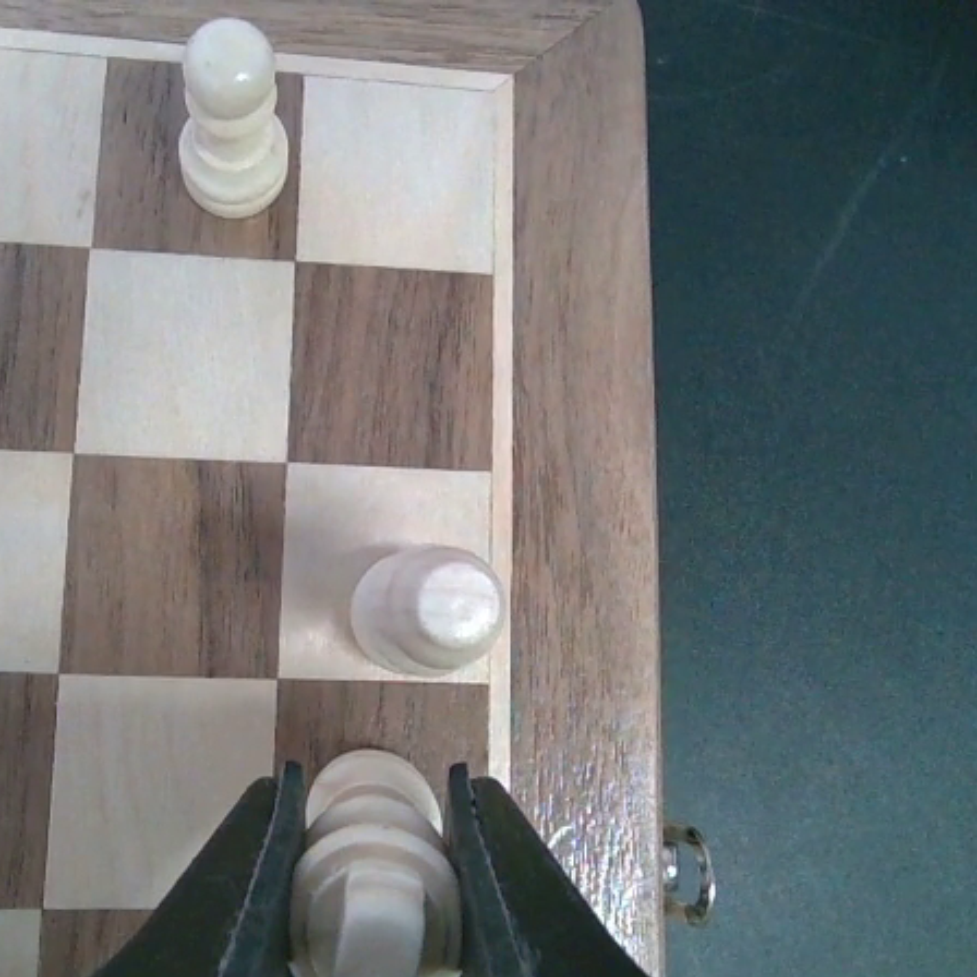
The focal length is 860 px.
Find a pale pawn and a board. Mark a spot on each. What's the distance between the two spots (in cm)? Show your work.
Pale pawn: at (232, 147), depth ≈ 11.3 cm
Board: at (53, 448), depth ≈ 11.9 cm
Difference in the image plane ≈ 4.7 cm
Depth difference = 11.9 - 11.3 = 0.6 cm
Straight-line distance = √(difference in the image plane² + depth difference²) = √(4.7² + 0.6²) = 4.7 cm
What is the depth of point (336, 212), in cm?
12.8
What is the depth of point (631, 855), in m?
0.120
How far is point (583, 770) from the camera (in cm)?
12.1
